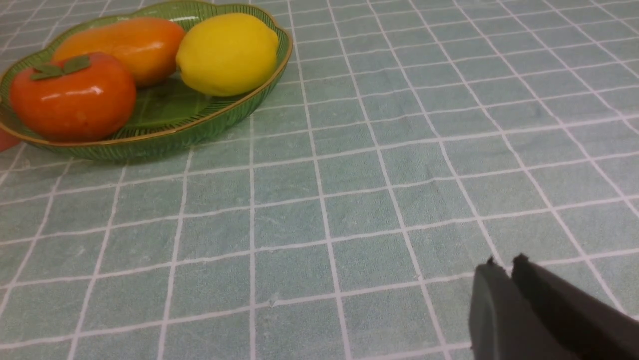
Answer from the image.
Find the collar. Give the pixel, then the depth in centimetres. I can't spot any collar.
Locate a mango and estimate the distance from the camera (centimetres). [124, 45], 39cm
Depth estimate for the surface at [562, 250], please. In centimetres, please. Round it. roughly 26cm
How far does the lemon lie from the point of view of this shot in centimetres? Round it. roughly 36cm
